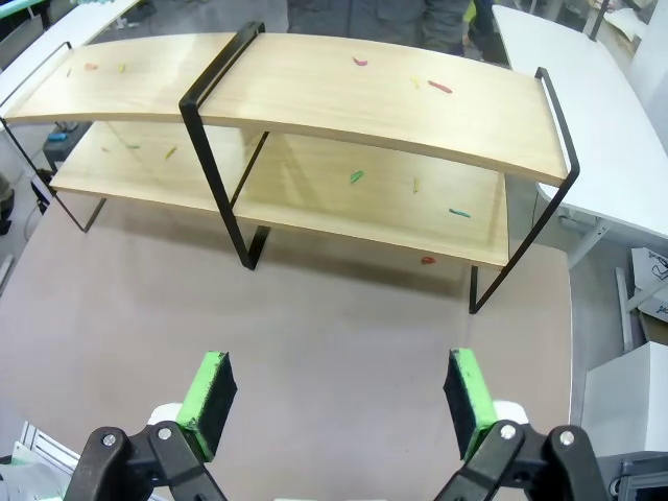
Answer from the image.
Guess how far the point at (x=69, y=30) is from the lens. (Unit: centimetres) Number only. 122.9
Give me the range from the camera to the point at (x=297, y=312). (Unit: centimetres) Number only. 62.1
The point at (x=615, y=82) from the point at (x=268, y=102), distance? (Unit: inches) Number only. 56.1
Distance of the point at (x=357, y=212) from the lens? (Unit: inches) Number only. 20.7
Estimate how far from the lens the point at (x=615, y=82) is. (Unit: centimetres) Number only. 104.4
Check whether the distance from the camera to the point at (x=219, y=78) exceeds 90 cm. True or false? false
